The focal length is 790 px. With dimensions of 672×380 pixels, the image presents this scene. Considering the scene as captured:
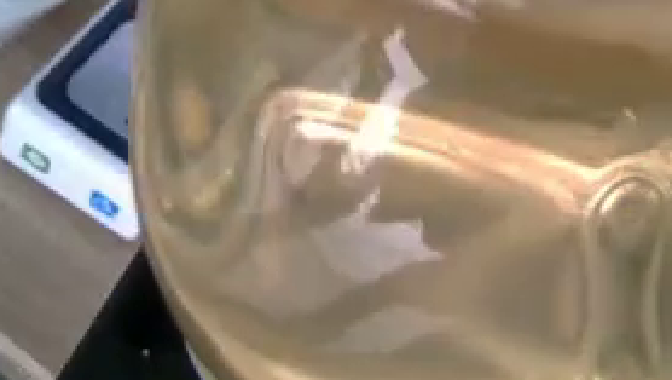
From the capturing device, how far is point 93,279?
49.0 cm

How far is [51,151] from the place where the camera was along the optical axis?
46.3 centimetres

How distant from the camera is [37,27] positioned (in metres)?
0.52

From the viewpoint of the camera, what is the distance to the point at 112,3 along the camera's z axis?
0.49m

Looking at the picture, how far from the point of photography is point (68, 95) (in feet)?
1.52

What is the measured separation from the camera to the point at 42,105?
458 millimetres

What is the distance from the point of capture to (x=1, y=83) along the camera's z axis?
1.674 ft
